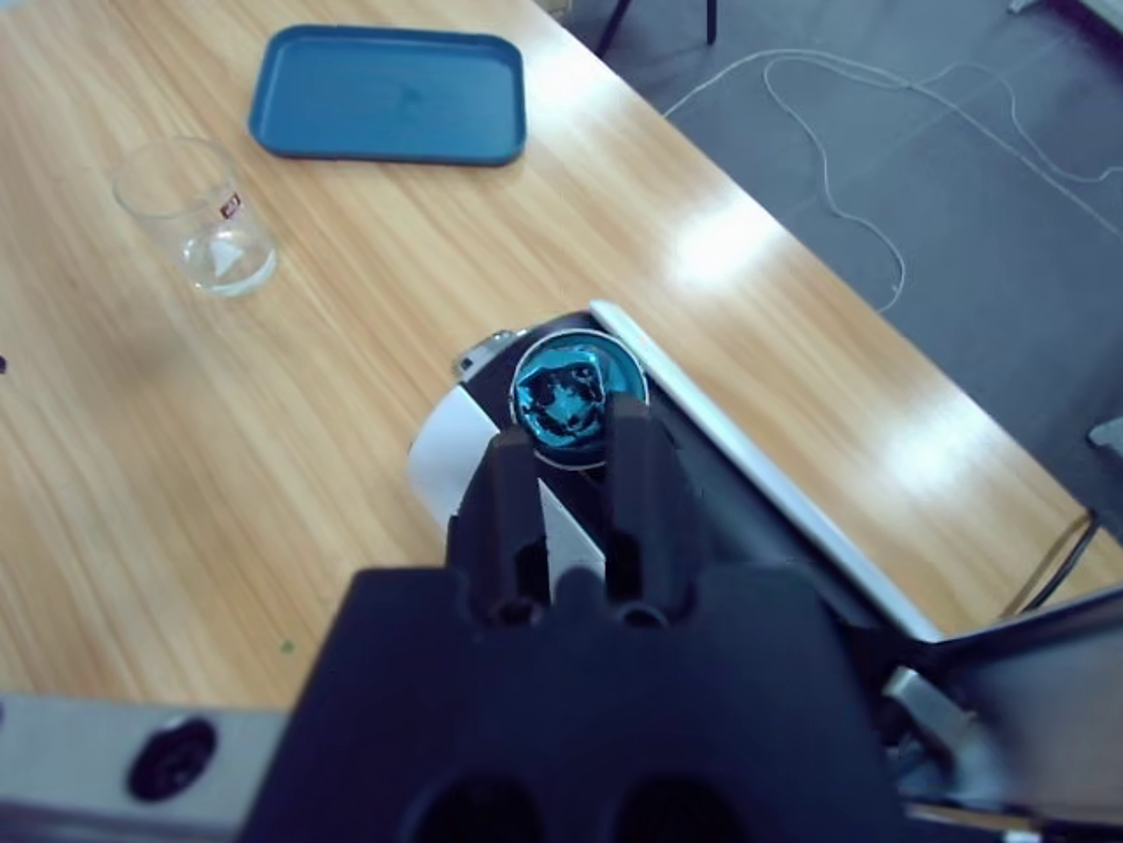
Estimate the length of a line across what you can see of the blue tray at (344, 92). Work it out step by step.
Real size ~ 23.8 cm
Opposite edges: (256, 88), (523, 100)
Size in the image = sqrt((523 - 256)**2 + (100 - 88)**2) = 267 px
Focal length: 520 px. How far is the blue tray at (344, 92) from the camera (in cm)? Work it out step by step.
Depth = focal length * real size / size in the image = 520 * 23.8 / 267 = 46.4 cm
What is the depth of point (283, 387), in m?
0.370
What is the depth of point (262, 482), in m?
0.344
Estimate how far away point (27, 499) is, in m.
0.321
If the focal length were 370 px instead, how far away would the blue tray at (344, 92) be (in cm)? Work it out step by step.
Depth = focal length * real size / size in the image = 370 * 23.8 / 267 = 33.0 cm
